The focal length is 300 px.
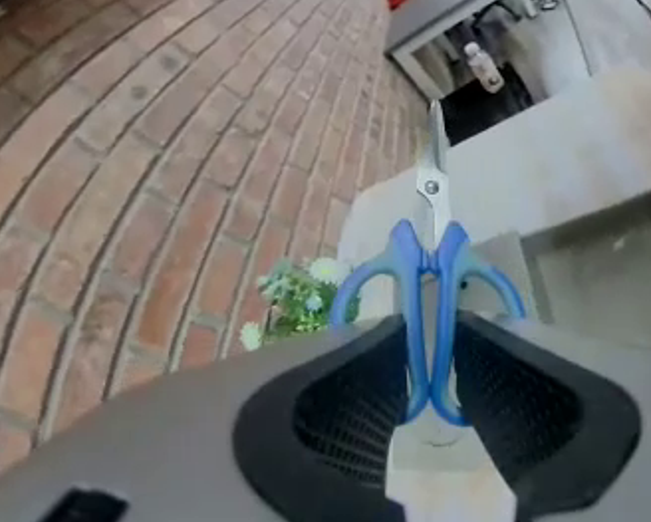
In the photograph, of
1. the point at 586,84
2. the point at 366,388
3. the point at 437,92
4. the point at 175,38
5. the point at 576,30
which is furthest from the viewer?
the point at 437,92

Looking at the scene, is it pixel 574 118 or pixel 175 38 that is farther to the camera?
pixel 175 38

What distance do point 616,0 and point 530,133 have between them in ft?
5.895

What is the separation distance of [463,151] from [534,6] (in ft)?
6.582

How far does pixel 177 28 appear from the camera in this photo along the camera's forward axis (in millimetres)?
447

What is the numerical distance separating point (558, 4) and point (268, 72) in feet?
6.860

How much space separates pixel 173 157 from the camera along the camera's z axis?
1.409 feet

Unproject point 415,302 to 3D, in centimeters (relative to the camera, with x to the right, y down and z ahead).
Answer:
(3.2, 1.6, 11.0)

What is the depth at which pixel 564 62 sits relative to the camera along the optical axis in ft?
3.312

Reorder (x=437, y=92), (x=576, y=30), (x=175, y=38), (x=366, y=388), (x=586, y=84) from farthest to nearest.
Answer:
1. (x=437, y=92)
2. (x=576, y=30)
3. (x=175, y=38)
4. (x=586, y=84)
5. (x=366, y=388)

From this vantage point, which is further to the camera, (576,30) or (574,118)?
(576,30)

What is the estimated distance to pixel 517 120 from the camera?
378mm

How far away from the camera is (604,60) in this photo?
2.619 ft

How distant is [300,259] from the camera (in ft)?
1.783

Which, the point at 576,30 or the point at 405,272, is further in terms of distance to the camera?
the point at 576,30

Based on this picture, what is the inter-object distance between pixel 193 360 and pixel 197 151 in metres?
0.293

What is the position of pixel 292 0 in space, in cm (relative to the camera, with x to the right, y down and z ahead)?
(-14.9, -73.1, 68.9)

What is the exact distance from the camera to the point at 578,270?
0.256 metres

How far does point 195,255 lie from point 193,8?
1.564 feet

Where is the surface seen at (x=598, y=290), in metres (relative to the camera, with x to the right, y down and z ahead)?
(0.269, 0.050, 0.233)

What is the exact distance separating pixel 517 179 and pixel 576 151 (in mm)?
94

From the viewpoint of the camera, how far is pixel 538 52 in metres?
1.161

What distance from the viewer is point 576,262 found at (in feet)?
0.849
